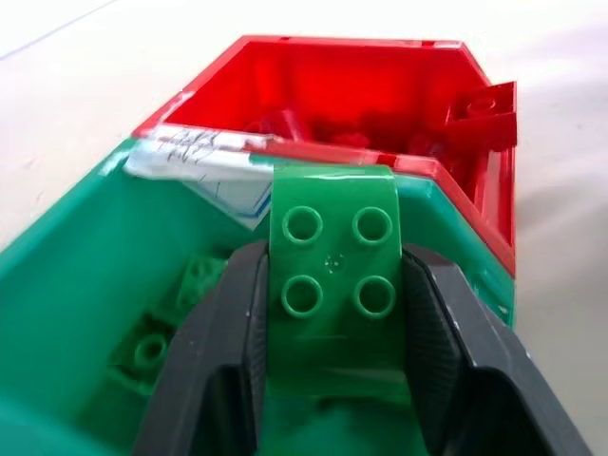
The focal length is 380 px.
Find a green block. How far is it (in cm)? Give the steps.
Pixel: (334, 309)
Endpoints: (337, 167), (337, 395)
Size in pixels = 395 - 167 = 228 px
Physical size ≈ 5.3 cm
Depth = focal length * physical size / size in pixels = 380 * 5.3 / 228 = 8.8 cm
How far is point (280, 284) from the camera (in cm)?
8.2
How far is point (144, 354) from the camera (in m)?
0.149
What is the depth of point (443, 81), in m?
0.201
